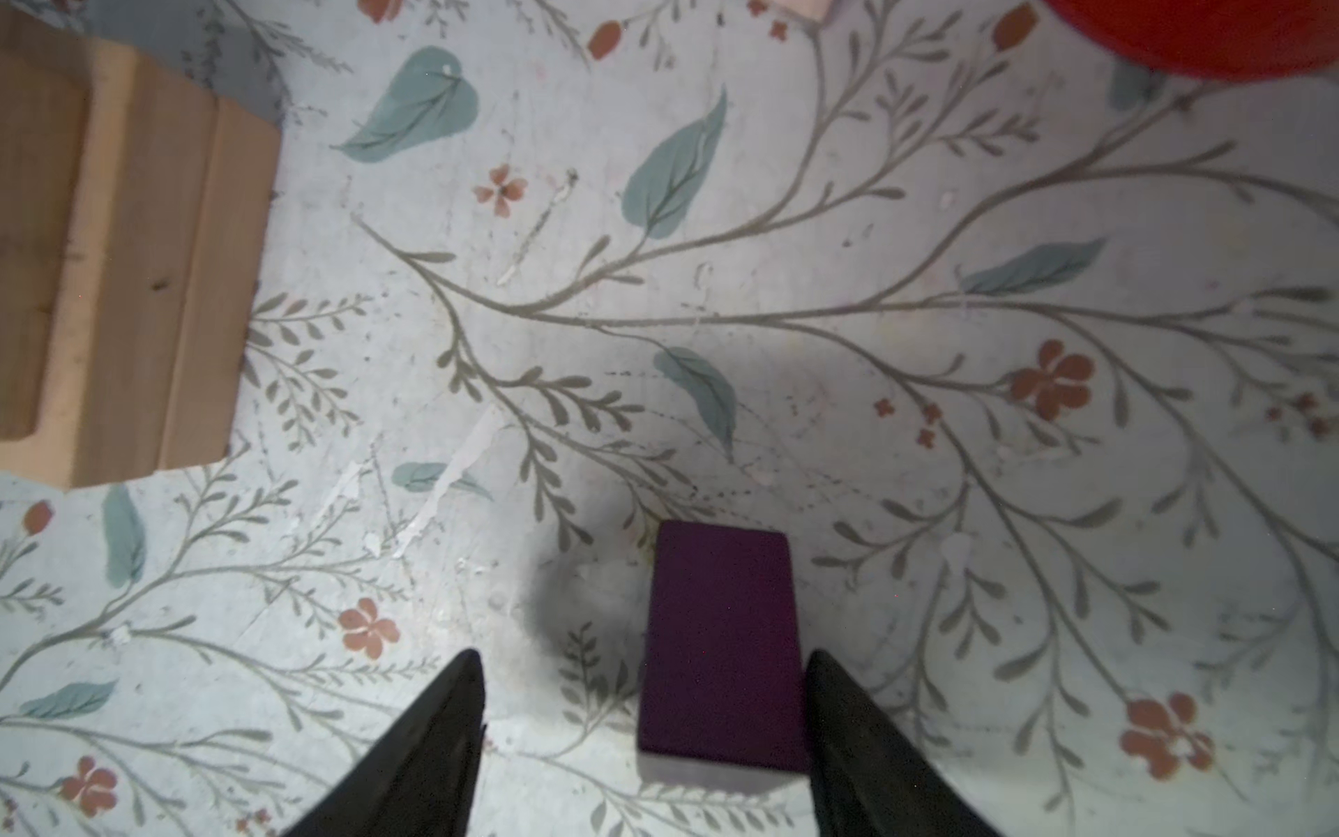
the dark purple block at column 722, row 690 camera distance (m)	0.083
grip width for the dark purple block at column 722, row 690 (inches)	1.1
